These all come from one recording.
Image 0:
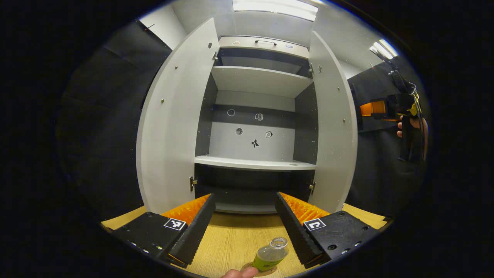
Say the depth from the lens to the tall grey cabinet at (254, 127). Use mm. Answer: About 693mm
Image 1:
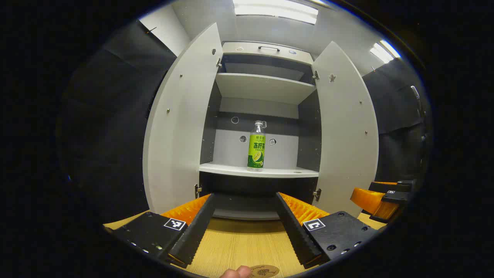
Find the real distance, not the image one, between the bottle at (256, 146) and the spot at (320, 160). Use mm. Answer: About 273mm
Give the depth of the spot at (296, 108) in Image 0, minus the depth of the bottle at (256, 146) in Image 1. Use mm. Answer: 255mm
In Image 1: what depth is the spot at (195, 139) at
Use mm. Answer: About 368mm
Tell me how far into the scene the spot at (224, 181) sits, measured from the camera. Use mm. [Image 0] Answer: About 658mm
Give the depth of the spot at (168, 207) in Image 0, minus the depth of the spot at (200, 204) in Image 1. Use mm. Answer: 91mm
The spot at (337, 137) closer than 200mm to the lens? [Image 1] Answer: No
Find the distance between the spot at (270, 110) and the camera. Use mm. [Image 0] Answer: About 701mm
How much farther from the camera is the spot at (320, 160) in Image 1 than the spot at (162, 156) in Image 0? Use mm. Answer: 217mm
